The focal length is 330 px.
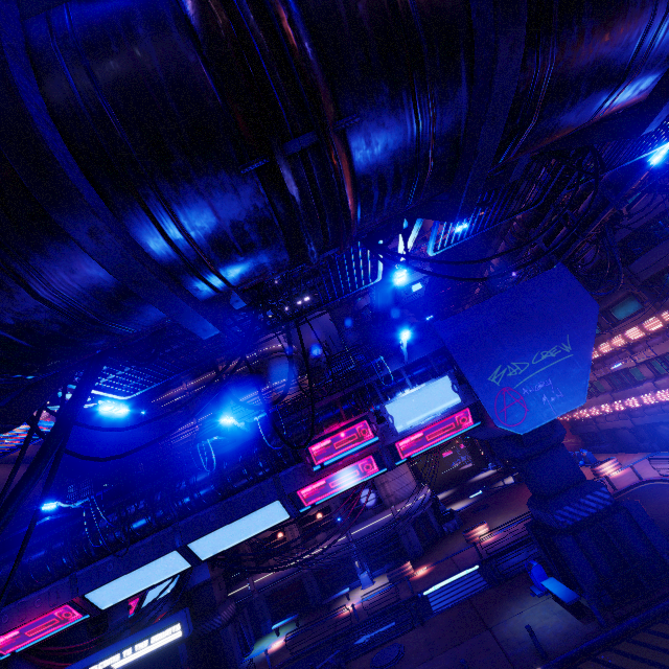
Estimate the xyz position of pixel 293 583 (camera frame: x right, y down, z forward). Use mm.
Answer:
(-3919, 23664, 31750)

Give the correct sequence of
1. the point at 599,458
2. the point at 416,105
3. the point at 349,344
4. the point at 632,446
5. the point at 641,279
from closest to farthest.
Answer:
the point at 416,105 → the point at 641,279 → the point at 632,446 → the point at 599,458 → the point at 349,344

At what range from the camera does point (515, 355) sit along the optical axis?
15.6 metres

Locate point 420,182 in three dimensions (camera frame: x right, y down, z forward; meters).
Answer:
(0.55, -0.96, 2.12)

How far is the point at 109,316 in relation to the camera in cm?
195

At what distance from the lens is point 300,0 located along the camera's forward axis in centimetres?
148

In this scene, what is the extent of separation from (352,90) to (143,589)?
20870mm

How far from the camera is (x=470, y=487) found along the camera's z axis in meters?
49.3

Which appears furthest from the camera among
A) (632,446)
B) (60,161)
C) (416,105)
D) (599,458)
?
(599,458)

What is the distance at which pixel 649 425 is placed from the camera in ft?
91.5

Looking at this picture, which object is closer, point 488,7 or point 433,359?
point 488,7

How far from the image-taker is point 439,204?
98.0 inches

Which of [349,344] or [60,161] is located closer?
[60,161]

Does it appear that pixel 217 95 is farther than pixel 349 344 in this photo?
No

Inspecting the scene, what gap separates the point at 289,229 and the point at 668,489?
30918mm

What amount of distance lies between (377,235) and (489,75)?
280cm

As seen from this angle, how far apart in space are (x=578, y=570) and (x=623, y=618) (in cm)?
182

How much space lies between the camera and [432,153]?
194 centimetres

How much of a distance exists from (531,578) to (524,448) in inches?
279

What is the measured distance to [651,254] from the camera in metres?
21.6

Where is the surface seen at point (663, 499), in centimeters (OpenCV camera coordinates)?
(2021, 1012, 2056)

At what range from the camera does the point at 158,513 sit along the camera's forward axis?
15.7 m

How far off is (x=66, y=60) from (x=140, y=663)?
18.3 meters
